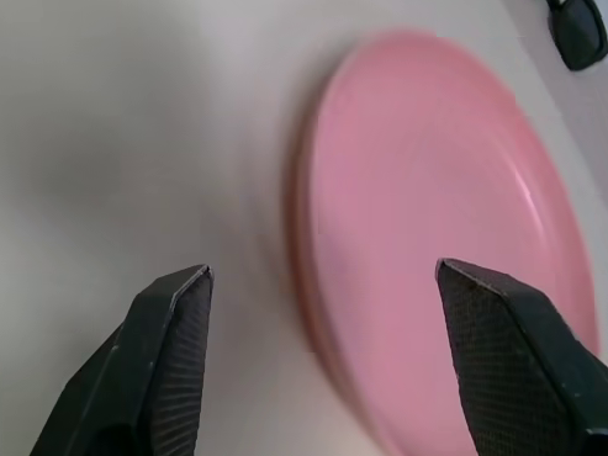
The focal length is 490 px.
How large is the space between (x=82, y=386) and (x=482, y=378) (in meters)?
0.063

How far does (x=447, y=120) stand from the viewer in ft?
0.817

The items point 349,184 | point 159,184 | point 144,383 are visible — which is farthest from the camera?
point 349,184

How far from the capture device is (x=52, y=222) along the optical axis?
0.116 m

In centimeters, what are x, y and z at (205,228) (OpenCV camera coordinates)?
(-3.0, 0.0, 14.6)

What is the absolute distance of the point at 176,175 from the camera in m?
0.146

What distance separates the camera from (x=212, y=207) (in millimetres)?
150

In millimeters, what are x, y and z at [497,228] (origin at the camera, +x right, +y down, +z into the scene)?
(102, 1, 264)

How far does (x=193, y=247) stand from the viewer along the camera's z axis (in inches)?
5.55

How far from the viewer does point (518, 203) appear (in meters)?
0.274

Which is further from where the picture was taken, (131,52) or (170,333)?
(131,52)

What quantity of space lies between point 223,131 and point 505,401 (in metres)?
0.121

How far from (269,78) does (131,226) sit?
0.085 m

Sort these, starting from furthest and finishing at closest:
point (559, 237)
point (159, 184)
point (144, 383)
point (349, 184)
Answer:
point (559, 237) → point (349, 184) → point (159, 184) → point (144, 383)

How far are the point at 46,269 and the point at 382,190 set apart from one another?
13.2cm

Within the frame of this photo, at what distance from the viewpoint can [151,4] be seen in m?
0.159

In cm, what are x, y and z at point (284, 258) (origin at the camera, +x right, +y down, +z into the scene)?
(-0.7, 1.0, 16.1)

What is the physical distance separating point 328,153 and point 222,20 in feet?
0.203

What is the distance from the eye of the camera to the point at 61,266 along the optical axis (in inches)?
4.49

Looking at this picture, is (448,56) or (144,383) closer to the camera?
(144,383)

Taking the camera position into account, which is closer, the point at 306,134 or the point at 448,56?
the point at 306,134

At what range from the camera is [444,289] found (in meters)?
0.101
